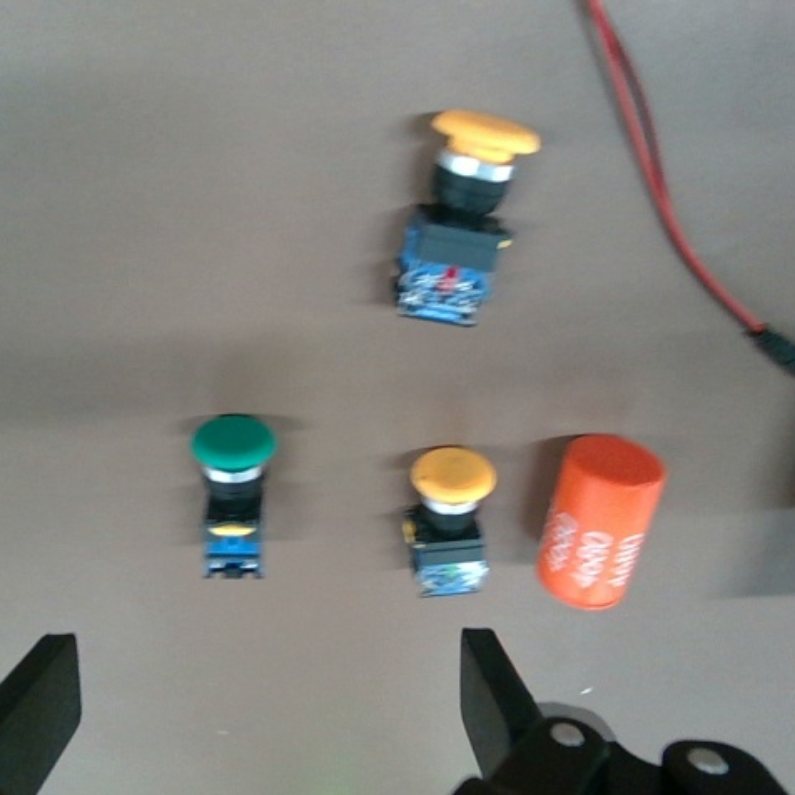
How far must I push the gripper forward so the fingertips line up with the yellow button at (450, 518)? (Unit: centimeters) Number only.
15.5

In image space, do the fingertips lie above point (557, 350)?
no

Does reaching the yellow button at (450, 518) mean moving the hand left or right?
right

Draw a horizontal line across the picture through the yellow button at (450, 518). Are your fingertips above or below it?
below

